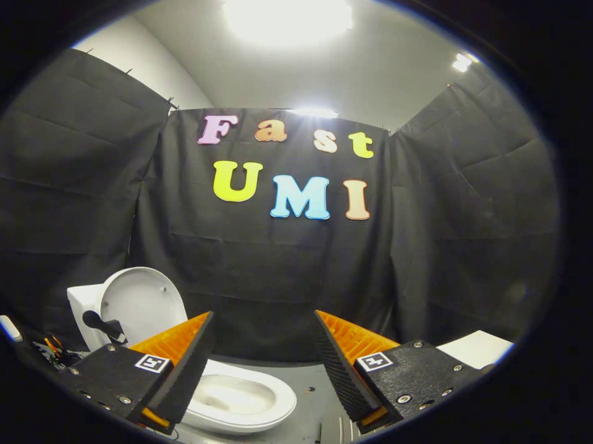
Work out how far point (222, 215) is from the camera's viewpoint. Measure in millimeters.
1142mm

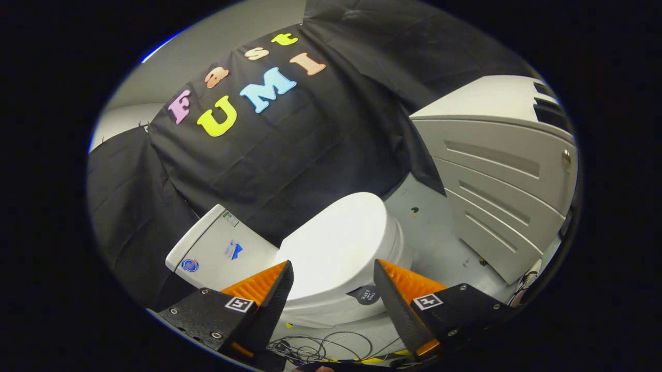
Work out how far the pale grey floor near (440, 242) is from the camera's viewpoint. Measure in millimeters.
550mm

